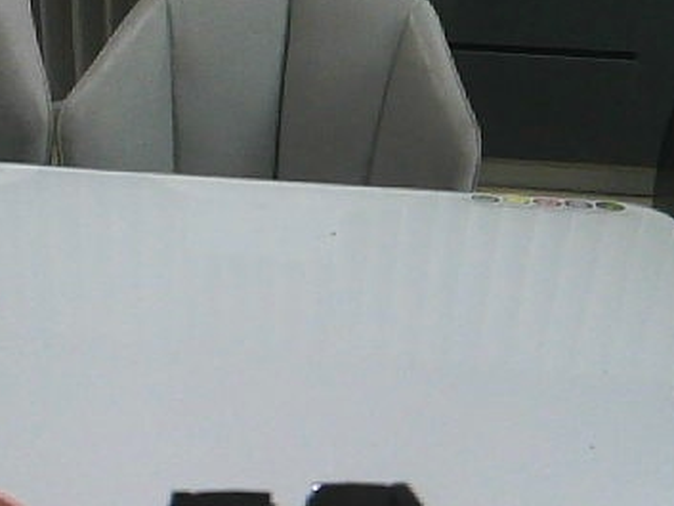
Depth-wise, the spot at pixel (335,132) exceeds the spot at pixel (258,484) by 27.6 inches.
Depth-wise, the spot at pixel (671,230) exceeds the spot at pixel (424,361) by 10.6 inches.
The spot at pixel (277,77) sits 45.7 inches from the camera.
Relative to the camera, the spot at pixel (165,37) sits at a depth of 44.2 inches.
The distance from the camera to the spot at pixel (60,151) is 41.6 inches.
